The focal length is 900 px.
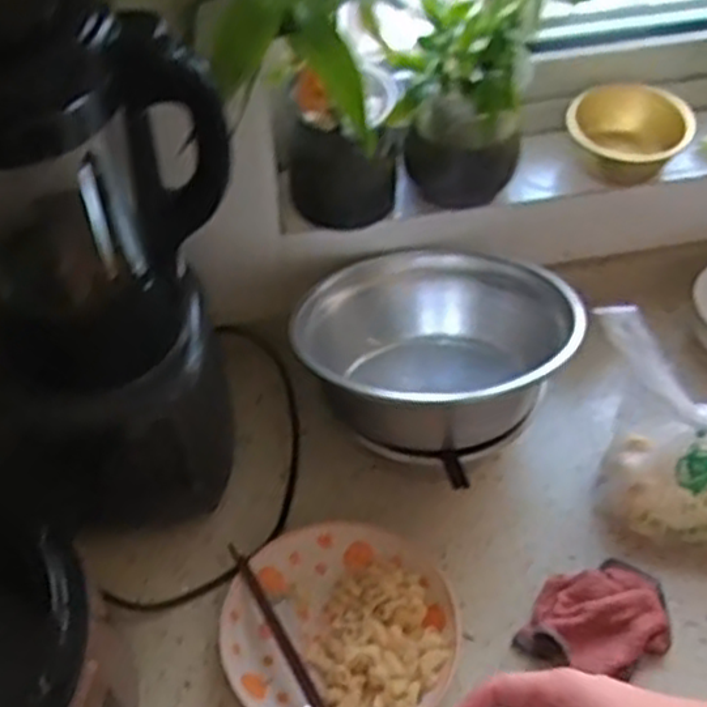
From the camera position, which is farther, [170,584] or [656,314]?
[656,314]

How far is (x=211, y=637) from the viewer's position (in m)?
0.768

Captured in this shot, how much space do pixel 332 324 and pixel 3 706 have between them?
0.433 m

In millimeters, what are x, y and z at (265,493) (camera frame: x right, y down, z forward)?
(-84, 134, 853)

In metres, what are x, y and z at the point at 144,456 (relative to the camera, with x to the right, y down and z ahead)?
(-0.172, 0.085, 0.729)

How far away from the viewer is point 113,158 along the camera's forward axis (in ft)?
2.043

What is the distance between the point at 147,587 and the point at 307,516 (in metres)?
0.165

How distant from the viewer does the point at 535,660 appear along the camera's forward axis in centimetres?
74.5

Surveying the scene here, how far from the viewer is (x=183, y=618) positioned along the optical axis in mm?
775

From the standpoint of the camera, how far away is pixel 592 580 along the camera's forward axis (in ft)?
2.509

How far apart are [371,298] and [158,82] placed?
0.371 m

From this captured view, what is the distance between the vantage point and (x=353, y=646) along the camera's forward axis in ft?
2.406

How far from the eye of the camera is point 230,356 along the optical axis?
911 mm

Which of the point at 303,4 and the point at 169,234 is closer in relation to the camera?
the point at 303,4

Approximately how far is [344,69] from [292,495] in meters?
0.406

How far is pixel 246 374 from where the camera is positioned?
35.64 inches

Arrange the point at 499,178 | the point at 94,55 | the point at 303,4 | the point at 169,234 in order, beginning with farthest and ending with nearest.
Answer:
the point at 499,178, the point at 169,234, the point at 303,4, the point at 94,55

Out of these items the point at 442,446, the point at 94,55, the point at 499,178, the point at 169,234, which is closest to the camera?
the point at 94,55

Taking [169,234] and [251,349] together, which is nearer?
[169,234]

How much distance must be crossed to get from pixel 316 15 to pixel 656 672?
1.913ft

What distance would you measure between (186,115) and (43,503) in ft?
1.120

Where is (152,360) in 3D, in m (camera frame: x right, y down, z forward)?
(-0.164, 0.005, 0.725)

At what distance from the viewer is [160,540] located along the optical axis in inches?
32.34
